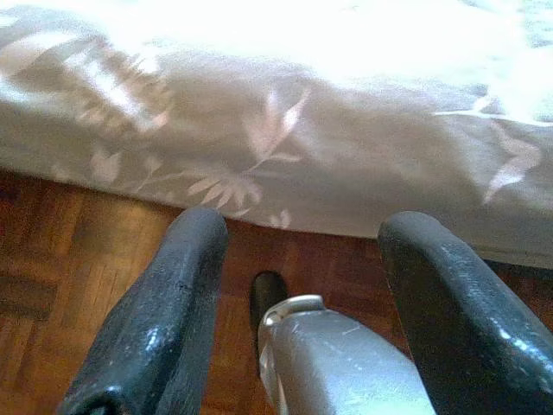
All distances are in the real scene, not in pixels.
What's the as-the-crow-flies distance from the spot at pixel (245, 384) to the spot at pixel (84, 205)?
approximately 45.9 centimetres

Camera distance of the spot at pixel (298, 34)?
approximately 24.9 centimetres

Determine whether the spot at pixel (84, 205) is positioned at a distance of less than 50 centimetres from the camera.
no

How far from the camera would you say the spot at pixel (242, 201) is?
approximately 37.4 centimetres

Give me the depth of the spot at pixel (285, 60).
approximately 24.9 centimetres

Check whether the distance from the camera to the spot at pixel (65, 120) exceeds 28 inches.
no

